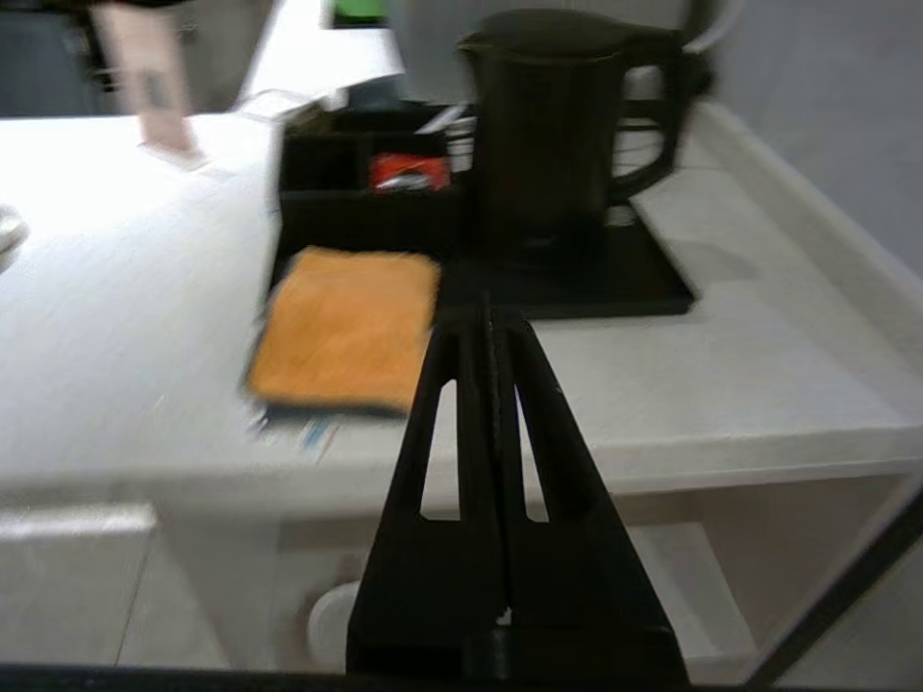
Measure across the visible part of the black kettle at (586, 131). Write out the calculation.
True size ≈ 17.1 cm
Edge pixels: (475, 140), (681, 125)
Size in pixels = √((681 - 475)² + (140 - 125)²) = 207 px
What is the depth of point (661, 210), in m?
0.629
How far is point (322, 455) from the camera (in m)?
0.402
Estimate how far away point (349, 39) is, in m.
1.015
